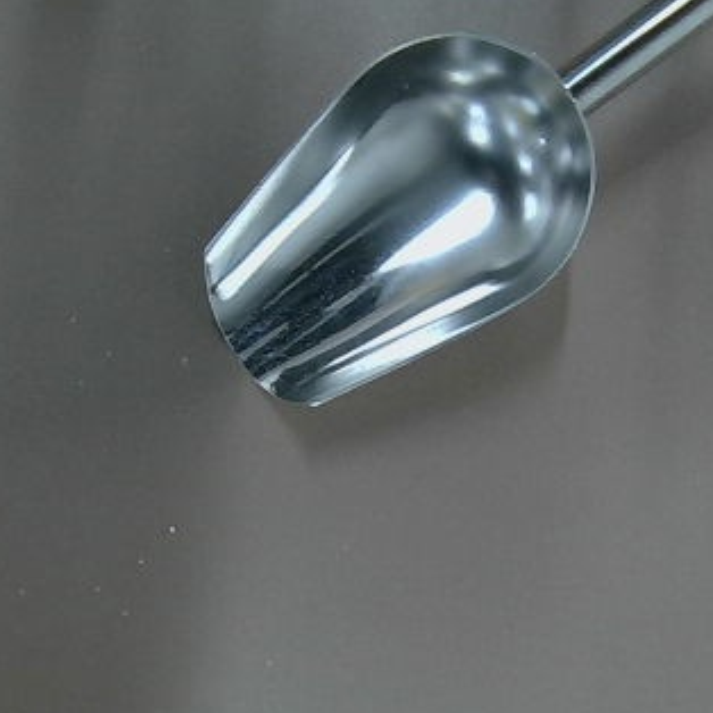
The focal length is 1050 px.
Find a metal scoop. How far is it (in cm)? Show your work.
Position in the image: (409, 214)
Opposite edges: (398, 50), (583, 234)
Size in the image = √((583 - 398)² + (234 - 50)²) = 261 px
Real size ≈ 9.0 cm
Distance from the camera = focal length · real size / size in the image = 1050 · 9.0 / 261 = 36.2 cm
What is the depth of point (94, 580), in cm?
39.1
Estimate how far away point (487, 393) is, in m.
0.398
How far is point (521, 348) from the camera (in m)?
0.399
